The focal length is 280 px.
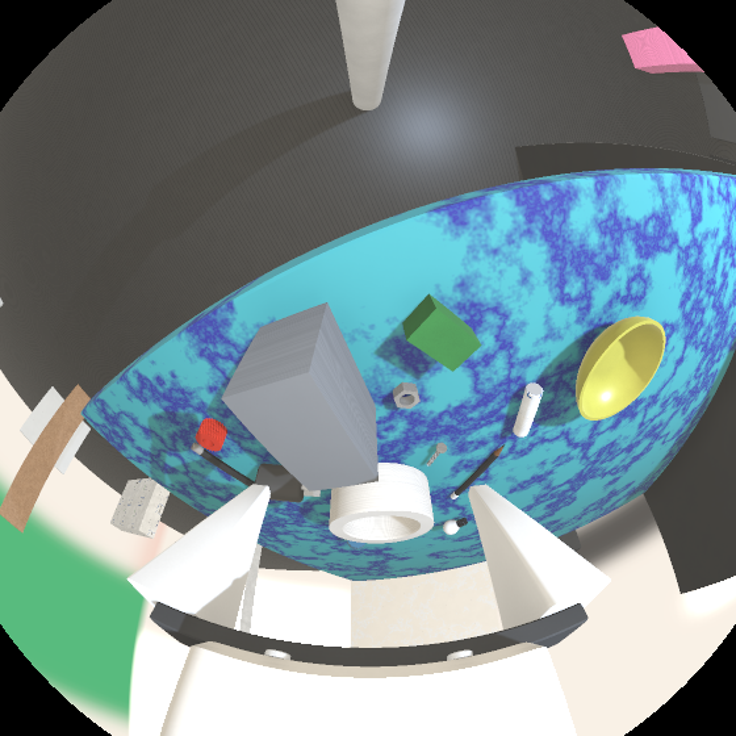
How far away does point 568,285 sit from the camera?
0.139m

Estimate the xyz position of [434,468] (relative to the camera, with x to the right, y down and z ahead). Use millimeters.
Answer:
(65, 98, 255)

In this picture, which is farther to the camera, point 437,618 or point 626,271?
point 437,618

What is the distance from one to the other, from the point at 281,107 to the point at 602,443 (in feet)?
3.735

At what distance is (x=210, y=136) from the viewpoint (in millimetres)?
609

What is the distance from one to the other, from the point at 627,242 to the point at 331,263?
19.5cm

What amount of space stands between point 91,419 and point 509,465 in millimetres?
505

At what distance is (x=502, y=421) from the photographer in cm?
21.4

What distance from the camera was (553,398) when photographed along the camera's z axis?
0.657ft

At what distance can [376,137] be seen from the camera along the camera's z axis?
26.33 inches

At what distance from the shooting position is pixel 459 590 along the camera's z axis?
1.212m

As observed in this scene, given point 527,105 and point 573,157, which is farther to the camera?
point 527,105

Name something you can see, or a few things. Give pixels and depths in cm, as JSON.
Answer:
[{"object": "battery", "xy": [527, 409], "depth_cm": 18.8}, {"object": "plug", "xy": [281, 484], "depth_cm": 22.5}, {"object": "bolt", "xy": [440, 448], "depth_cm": 22.2}, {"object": "gear", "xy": [212, 433], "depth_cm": 20.0}, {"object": "block", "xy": [308, 401], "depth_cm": 11.0}, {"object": "nut", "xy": [409, 398], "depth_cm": 19.1}]

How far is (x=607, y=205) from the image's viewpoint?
0.338 feet

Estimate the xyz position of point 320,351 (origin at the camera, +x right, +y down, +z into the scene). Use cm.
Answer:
(-2.1, -0.7, 11.8)

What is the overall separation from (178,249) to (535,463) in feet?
4.121

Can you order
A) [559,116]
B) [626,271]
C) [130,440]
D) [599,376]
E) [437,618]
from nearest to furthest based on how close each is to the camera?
[626,271]
[599,376]
[130,440]
[559,116]
[437,618]

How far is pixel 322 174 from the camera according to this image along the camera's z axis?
2.442 ft
